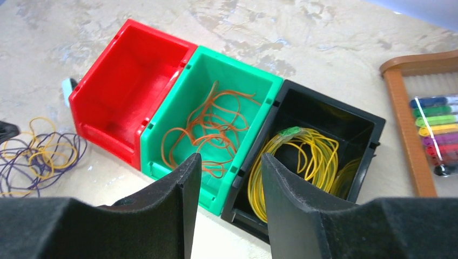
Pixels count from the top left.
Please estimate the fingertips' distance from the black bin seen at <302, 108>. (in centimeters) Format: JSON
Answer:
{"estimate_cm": 18.5}
